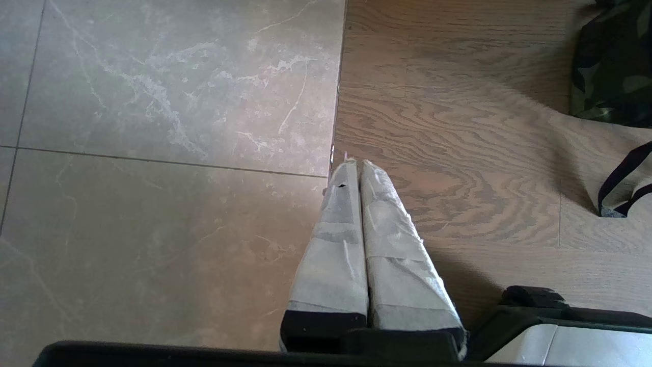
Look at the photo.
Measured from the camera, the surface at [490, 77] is 0.636 metres away.
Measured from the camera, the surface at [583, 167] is 0.618 metres away.
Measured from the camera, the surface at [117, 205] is 0.604 metres away.
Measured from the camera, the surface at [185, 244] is 0.592 metres away.
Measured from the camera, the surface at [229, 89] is 0.630 metres away.
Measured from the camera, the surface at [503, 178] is 0.617 metres away.
